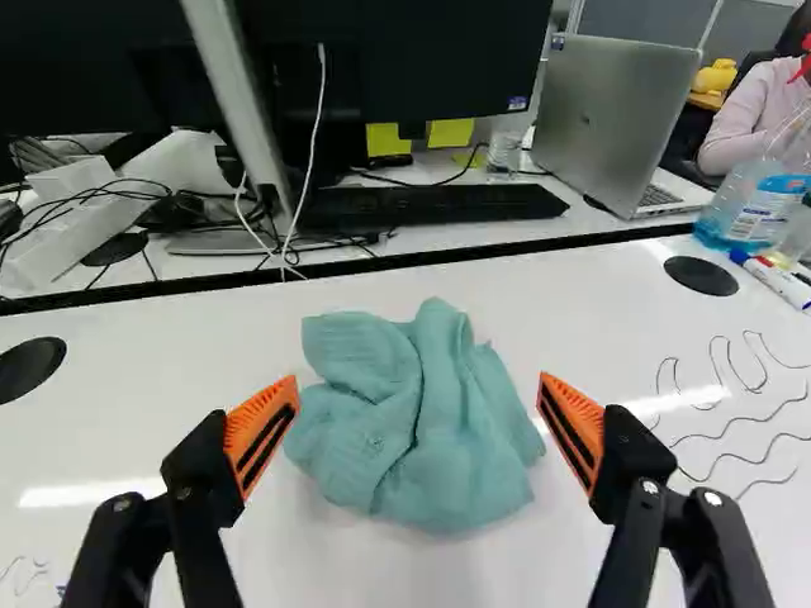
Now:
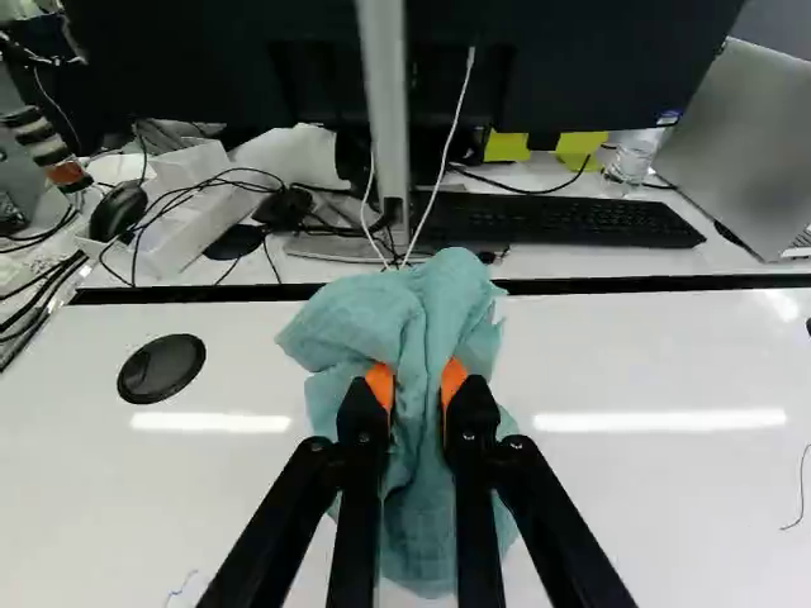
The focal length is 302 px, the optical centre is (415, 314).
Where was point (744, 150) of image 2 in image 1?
[591, 127]
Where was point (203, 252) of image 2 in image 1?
[80, 260]
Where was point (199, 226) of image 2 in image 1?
[76, 235]
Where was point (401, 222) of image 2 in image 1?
[283, 213]
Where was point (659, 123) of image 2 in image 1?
[511, 108]
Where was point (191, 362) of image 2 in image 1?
[49, 362]
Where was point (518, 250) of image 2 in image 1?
[403, 230]
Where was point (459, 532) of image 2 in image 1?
on the gripper
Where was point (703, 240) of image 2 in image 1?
[568, 207]
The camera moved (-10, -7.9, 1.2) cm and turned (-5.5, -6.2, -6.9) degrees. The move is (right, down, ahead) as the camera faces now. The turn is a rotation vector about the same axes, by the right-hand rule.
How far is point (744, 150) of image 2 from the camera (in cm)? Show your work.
Same point in image 1: (591, 127)
Lens distortion: too large to triangulate
Estimated depth ~ 43.4 cm
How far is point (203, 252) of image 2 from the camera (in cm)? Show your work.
Same point in image 1: (80, 260)
Lens distortion: too large to triangulate
Estimated depth ~ 44.3 cm
